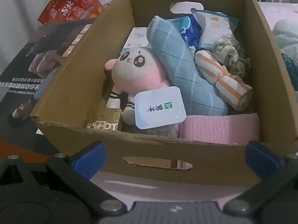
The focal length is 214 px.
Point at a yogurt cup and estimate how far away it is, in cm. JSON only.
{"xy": [158, 109], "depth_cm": 25.1}
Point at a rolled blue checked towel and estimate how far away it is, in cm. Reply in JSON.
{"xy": [182, 66], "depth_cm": 29.1}
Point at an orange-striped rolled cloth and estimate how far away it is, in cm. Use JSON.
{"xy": [224, 80], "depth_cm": 30.9}
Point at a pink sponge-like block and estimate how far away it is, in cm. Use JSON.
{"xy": [219, 129], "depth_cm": 26.1}
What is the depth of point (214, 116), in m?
0.275
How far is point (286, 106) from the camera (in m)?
0.191
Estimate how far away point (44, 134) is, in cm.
21.3
